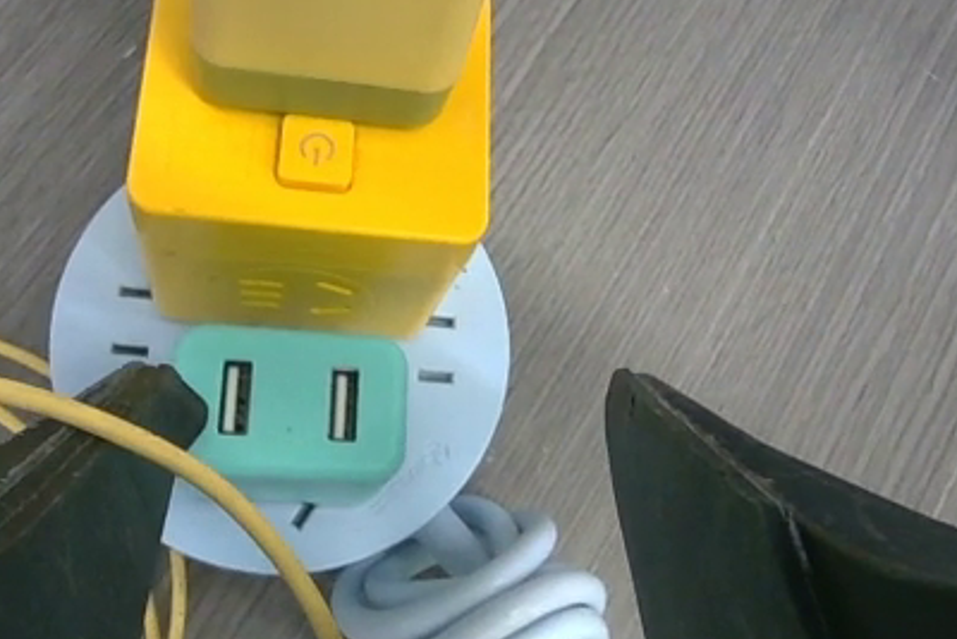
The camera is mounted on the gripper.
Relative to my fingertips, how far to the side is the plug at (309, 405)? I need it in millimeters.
Maybe 13 mm left.
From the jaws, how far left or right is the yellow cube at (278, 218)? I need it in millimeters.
Just about 17 mm left.
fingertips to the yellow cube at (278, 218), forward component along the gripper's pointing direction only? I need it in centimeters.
2.0 cm more.
